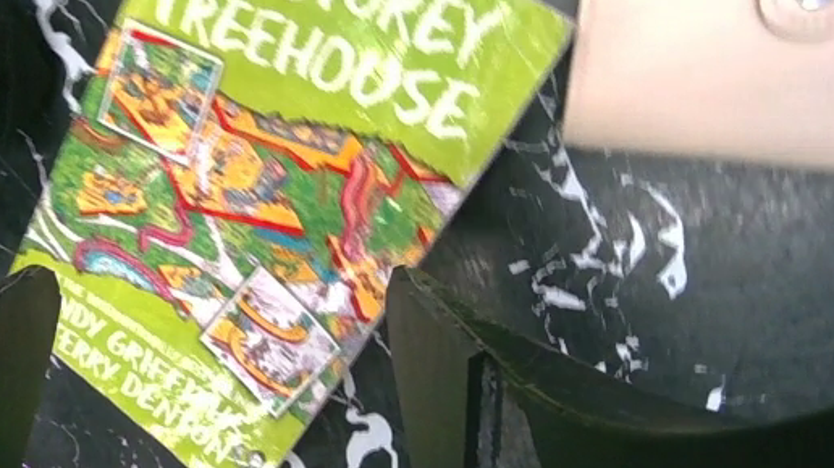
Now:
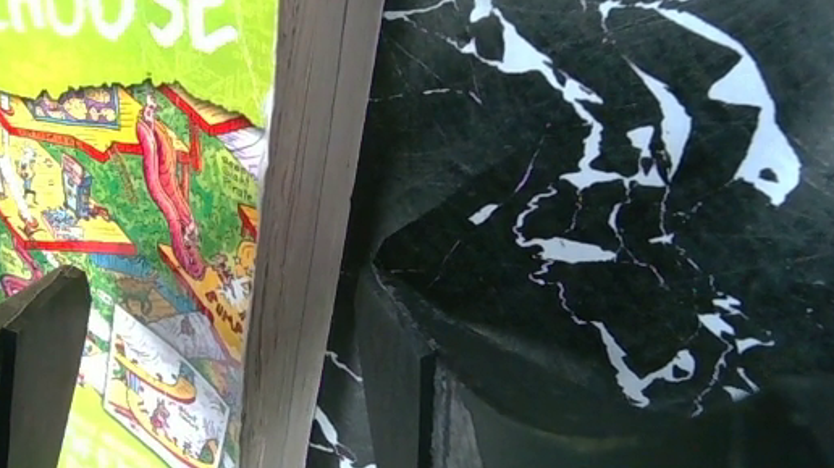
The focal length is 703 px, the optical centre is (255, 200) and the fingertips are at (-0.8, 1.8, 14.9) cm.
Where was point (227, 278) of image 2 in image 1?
[384, 265]
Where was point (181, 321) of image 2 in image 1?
[320, 287]
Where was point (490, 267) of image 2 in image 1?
[510, 298]
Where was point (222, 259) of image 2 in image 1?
[386, 253]
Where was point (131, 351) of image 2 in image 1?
[256, 300]
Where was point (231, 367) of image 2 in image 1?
[360, 322]
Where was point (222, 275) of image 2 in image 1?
[380, 262]
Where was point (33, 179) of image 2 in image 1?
[226, 165]
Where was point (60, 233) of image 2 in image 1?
[232, 206]
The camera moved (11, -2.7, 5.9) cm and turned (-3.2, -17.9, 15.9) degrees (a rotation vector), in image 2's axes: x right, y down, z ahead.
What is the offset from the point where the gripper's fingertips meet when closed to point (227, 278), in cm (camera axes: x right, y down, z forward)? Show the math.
Same point in image 1: (384, 265)
Lens distortion: small
Corrected for the turn = (384, 265) rotated by (3.2, 17.9, -15.9) degrees = (639, 156)
Shift in x = 639 - 227 = 412 px
Pixels from centre = 639 - 255 = 384 px
Depth = (focal length × move right - pixels from centre × move ahead) / shift = (703 × 11 - 384 × 5.9) / 412 = (7733 - 2265.6) / 412 = 5467.4 / 412 = 13.3 cm
Right of the camera = (x - centre x) × depth / focal length = (227 - 255) × 13.3 / 703 = -0.5 cm
Down from the camera = (y - centre y) × depth / focal length = (278 - 200) × 13.3 / 703 = 1.5 cm
From the fingertips = (right, down, depth) - fingertips = (-0.5, 1.5, 13.3) - (-0.8, 1.8, 14.9) = (0.3, -0.3, -1.6) cm
Would the fingertips close on that exact spot? maybe
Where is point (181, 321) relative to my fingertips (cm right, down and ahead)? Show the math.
Same point in image 1: (320, 287)
Lens distortion: small
Corrected for the turn = (320, 287) rotated by (3.2, 17.9, -15.9) degrees = (571, 198)
Shift in x = 571 - 181 = 390 px
Pixels from centre = 571 - 255 = 316 px
Depth = (focal length × move right - pixels from centre × move ahead) / shift = (703 × 11 - 316 × 5.9) / 390 = (7733 - 1864.4) / 390 = 5868.6 / 390 = 15.0 cm
Right of the camera = (x - centre x) × depth / focal length = (181 - 255) × 15.0 / 703 = -1.6 cm
Down from the camera = (y - centre y) × depth / focal length = (321 - 200) × 15.0 / 703 = 2.6 cm
From the fingertips = (right, down, depth) - fingertips = (-1.6, 2.6, 15.0) - (-0.8, 1.8, 14.9) = (-0.8, 0.8, 0.1) cm
Would the fingertips close on that exact spot? yes
